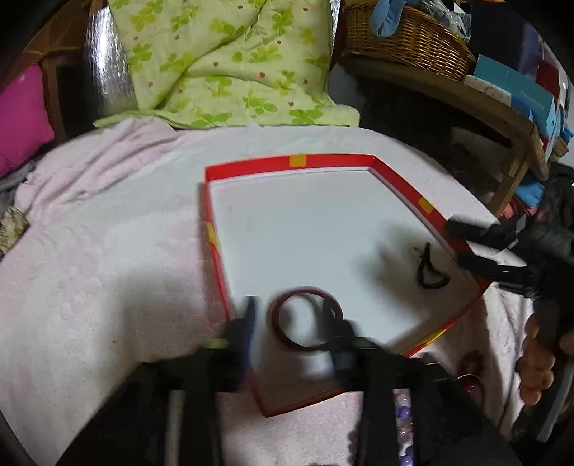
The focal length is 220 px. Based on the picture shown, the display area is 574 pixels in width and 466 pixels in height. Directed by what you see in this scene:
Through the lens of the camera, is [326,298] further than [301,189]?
No

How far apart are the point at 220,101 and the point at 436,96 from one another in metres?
0.625

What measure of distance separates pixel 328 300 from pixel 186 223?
0.558 ft

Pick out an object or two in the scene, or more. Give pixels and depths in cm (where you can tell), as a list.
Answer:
- red-rimmed tray (298, 161): 28.9 cm
- wicker basket (405, 36)
- red-beaded ring (470, 385)
- dark red bangle (303, 290)
- green quilt (222, 61): 50.0 cm
- pink cushion (22, 118)

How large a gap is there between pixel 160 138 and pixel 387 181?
0.446 metres

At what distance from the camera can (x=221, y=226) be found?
21.4cm

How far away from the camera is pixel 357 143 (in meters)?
0.456

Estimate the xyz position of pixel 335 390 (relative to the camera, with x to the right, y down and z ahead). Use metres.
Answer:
(0.029, 0.086, 0.109)

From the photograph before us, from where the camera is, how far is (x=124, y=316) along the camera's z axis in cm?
14.6

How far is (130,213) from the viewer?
0.233 metres

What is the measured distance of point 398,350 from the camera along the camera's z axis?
14.1 centimetres

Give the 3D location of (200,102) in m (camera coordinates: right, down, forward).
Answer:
(-0.260, -0.433, 0.523)

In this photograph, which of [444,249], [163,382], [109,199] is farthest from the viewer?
[109,199]

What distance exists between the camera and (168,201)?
0.833 feet

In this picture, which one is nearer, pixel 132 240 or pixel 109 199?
pixel 132 240

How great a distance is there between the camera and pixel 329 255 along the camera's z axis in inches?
7.81

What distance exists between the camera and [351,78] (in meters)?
0.752

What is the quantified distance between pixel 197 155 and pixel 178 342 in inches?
13.19
